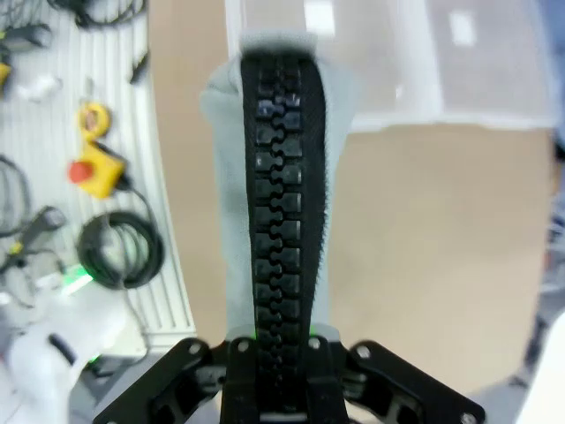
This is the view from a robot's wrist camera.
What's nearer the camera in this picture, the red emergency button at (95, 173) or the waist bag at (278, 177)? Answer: the waist bag
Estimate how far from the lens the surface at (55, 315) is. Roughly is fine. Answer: 40 centimetres
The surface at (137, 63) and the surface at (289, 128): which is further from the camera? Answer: the surface at (137, 63)
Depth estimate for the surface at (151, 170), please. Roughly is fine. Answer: 52 centimetres
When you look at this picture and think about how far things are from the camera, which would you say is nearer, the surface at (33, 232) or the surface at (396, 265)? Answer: the surface at (396, 265)
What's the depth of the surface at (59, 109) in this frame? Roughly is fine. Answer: 48 centimetres
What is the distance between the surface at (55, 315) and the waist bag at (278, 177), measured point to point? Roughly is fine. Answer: 51 centimetres
